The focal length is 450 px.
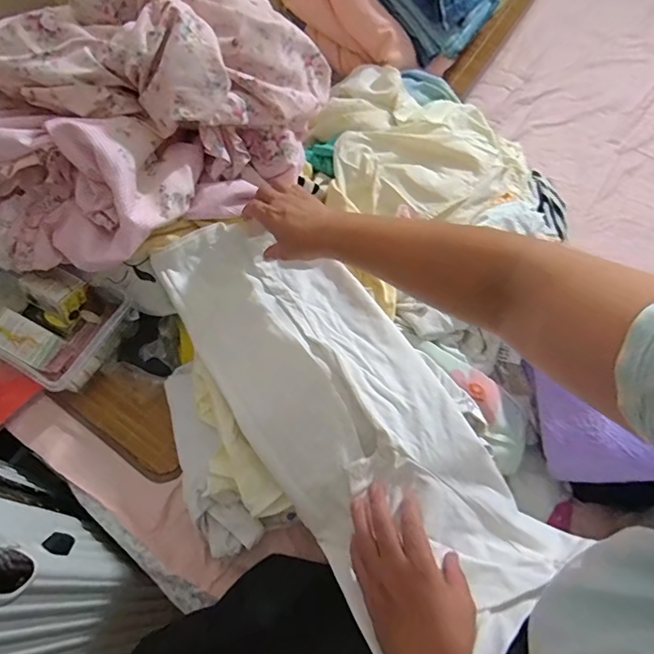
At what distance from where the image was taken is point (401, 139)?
0.662 metres

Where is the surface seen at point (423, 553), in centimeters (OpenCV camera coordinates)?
(8.3, 20.3, 42.1)

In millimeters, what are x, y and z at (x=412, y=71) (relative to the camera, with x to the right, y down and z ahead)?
(137, -421, 742)

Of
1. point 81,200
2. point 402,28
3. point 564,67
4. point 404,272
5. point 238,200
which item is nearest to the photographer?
point 404,272

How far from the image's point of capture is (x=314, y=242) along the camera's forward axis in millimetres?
480

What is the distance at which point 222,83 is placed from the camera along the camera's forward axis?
0.467m

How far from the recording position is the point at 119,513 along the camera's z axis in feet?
1.809

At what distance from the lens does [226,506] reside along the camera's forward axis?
1.732 feet

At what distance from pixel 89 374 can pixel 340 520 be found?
1.283ft

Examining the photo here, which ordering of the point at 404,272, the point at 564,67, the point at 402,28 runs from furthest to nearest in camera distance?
the point at 564,67 > the point at 402,28 > the point at 404,272

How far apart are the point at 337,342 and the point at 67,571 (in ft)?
1.191

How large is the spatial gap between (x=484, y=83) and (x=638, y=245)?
0.426 metres

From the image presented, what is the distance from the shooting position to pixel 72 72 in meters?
0.444

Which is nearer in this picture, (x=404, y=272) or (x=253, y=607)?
(x=404, y=272)

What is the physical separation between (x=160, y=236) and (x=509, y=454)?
501mm

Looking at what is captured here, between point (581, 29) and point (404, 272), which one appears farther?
point (581, 29)

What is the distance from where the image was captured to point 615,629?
261 mm

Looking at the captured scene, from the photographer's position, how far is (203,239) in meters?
0.557

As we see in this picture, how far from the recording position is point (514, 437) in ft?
1.860

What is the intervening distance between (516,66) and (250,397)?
0.906 meters

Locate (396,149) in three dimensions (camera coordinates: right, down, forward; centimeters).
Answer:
(9.9, -26.4, 66.8)

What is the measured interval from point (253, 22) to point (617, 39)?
0.924 metres

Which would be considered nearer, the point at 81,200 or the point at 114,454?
the point at 81,200
